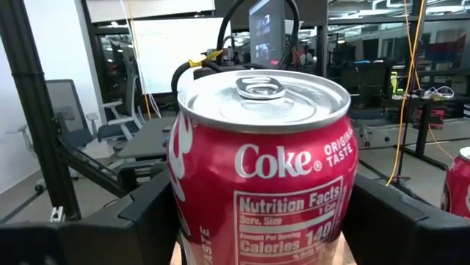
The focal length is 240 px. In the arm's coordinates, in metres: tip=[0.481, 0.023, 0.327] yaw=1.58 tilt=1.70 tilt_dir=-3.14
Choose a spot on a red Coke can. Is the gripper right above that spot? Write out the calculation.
Red Coke can: at (262, 169)
Going straight down, the gripper lands at: (262, 172)
Gap right in the image ~ -0.003 m
Gap up in the image ~ -0.045 m
Image right, in the arm's axes = (cos(yaw), sin(yaw)) = (cos(1.58), sin(1.58)) = (-0.009, 1.000)
Image up, in the arm's axes = (-sin(yaw), cos(yaw)) = (-1.000, -0.009)
Move = gap right * image right + gap up * image up = -0.003 * (-0.009, 1.000) + (-0.045) * (-1.000, -0.009) = (0.045, -0.003) m
New position = tip + move = (0.481, 0.023) + (0.045, -0.003) = (0.526, 0.020) m
Length of the move = sqrt(0.045**2 + (-0.003)**2) = 0.045 m
Lined up (within 0.02 m)? 0.045 >= 0.02, so no
